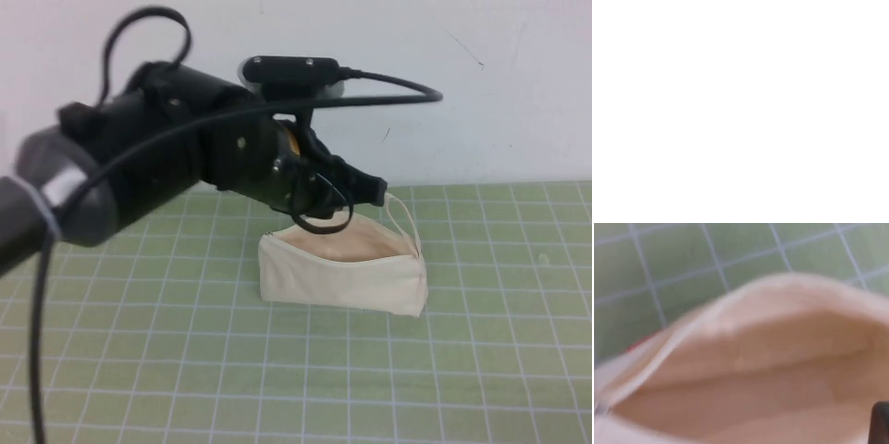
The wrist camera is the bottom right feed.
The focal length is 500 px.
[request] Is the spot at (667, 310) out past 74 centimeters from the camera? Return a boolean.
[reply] False
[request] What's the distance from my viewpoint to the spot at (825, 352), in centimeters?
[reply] About 31.7 centimeters.
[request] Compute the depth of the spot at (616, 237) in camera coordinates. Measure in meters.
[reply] About 0.347 meters.
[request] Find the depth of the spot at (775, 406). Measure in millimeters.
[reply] About 302 millimeters.
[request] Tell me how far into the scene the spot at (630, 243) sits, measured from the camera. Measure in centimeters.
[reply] About 34.7 centimeters.
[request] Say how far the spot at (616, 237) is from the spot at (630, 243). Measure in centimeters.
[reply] About 1.0 centimeters.
